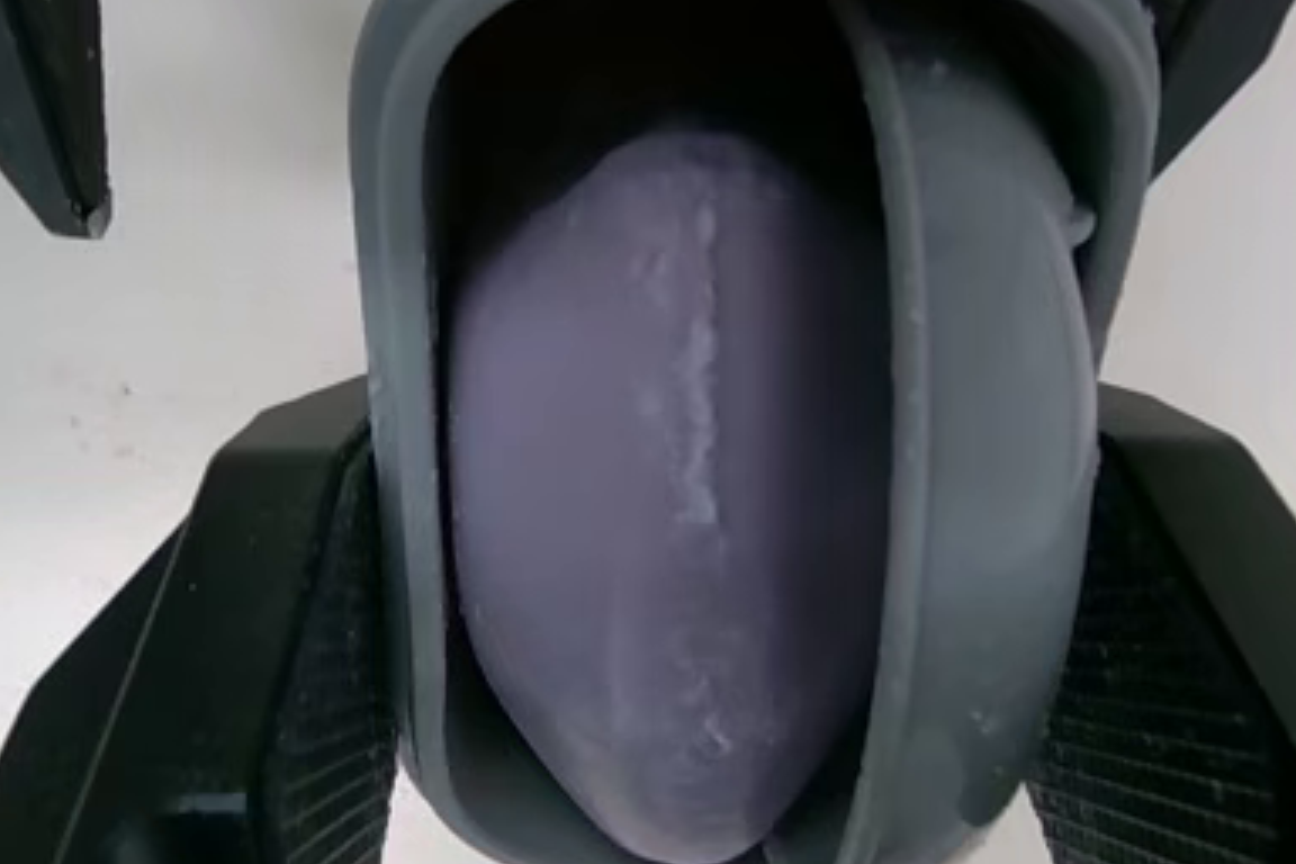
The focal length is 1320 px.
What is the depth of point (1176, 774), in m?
0.064
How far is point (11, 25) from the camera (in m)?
0.079
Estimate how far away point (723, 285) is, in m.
0.060
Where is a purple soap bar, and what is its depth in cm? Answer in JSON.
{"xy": [673, 393], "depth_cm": 6.0}
